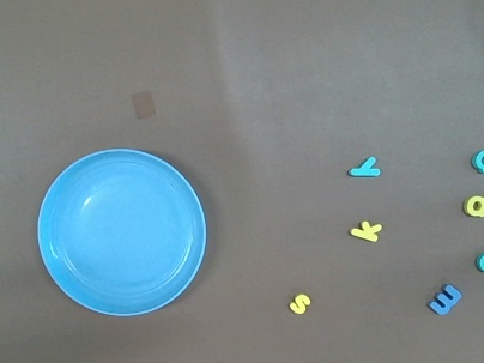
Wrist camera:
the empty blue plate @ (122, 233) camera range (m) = 0.56
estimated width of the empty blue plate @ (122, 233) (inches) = 8
